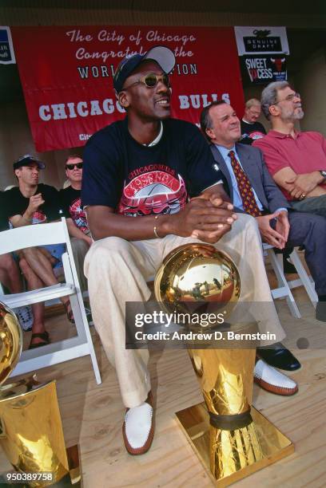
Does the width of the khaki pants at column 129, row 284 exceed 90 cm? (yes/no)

No

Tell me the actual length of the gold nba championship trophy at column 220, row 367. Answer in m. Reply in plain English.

From one end to the other, the gold nba championship trophy at column 220, row 367 is roughly 0.593 m.

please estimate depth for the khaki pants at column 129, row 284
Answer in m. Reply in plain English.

Seen from the camera, the khaki pants at column 129, row 284 lies at a depth of 1.233 m.

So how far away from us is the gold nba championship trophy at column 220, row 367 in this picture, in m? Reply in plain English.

Seen from the camera, the gold nba championship trophy at column 220, row 367 lies at a depth of 1.032 m.

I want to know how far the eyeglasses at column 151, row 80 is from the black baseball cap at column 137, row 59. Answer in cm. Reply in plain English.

The distance from the eyeglasses at column 151, row 80 to the black baseball cap at column 137, row 59 is 9.0 cm.

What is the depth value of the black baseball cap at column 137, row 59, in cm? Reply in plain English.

The black baseball cap at column 137, row 59 appears at a camera distance of 147.8 cm.

